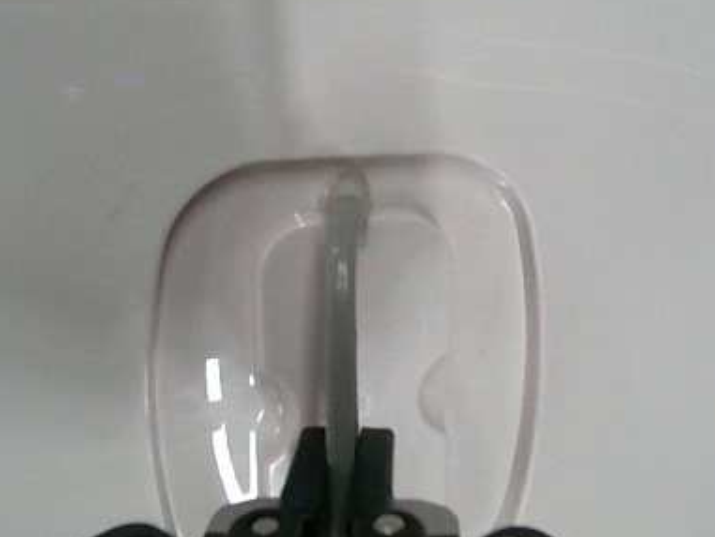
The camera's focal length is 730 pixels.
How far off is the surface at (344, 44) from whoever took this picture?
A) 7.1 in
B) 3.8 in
A
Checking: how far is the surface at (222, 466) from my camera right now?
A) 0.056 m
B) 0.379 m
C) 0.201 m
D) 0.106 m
C
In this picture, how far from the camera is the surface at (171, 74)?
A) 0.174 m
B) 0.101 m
A
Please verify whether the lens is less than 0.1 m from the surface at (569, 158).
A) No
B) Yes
A
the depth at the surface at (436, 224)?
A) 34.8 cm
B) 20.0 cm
B
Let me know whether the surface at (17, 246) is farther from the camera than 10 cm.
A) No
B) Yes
B
